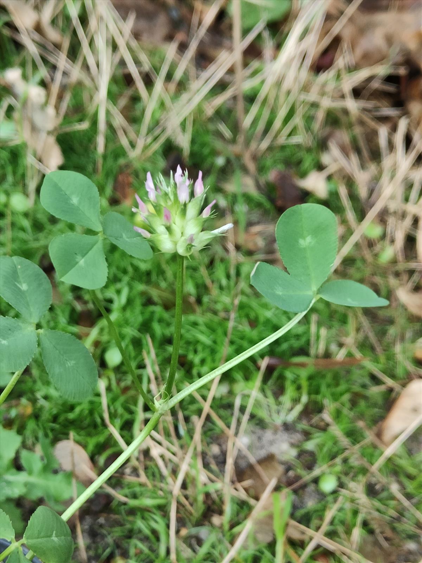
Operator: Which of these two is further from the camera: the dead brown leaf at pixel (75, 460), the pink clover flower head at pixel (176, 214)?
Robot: Probably the dead brown leaf.
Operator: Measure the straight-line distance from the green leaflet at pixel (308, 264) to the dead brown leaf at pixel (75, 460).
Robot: It's about 7.4 cm.
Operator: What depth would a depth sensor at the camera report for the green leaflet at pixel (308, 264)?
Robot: Somewhere near 13.9 cm.
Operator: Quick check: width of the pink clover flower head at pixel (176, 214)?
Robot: Maybe 1.7 cm.
